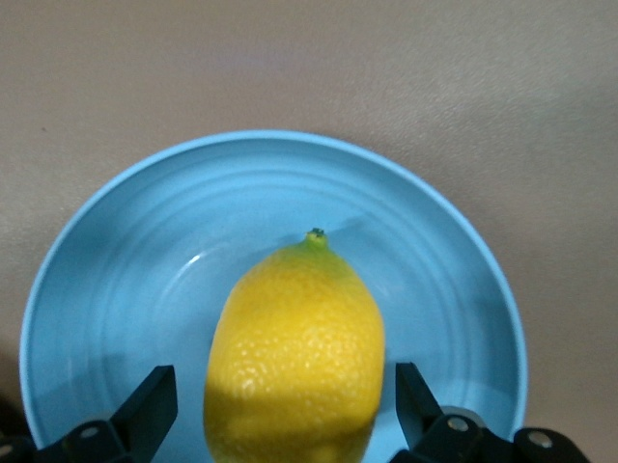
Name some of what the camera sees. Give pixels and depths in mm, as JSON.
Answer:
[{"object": "lemon", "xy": [294, 354], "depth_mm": 105}]

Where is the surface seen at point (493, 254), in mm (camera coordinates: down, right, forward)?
(9, 78, 160)

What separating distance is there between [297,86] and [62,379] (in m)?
0.155

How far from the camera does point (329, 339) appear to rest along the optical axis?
10.7 cm

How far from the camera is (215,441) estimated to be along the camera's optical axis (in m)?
0.112

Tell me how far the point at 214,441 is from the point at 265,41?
0.147 m

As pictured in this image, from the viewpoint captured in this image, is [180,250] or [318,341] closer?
[318,341]

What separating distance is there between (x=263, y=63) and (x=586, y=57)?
0.129m

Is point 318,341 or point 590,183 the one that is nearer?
point 318,341

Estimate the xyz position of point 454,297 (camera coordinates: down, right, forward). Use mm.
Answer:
(26, 57, 149)

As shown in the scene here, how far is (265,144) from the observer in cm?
13.3

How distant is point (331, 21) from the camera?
149 millimetres

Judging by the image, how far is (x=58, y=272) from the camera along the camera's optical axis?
143mm

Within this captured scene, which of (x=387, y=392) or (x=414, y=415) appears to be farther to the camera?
(x=387, y=392)

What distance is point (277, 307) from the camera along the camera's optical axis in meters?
0.111

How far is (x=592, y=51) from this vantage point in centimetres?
14.7

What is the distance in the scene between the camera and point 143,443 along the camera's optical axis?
0.390 ft

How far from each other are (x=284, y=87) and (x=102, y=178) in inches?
3.46
